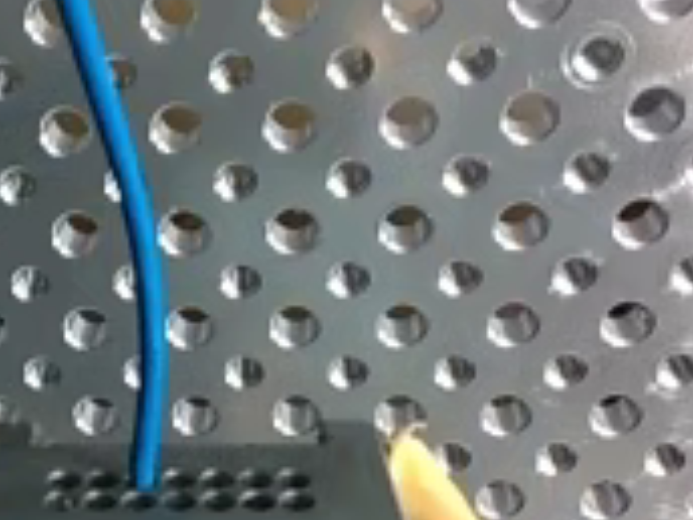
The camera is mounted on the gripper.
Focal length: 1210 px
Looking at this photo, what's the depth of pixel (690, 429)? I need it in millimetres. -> 244 millimetres
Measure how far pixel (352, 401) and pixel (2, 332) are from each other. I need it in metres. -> 0.070 metres
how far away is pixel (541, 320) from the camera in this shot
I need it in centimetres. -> 23.3 centimetres
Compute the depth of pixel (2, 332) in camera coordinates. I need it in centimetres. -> 23.2 centimetres
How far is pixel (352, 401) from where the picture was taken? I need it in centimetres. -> 23.9 centimetres
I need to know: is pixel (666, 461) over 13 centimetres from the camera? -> yes
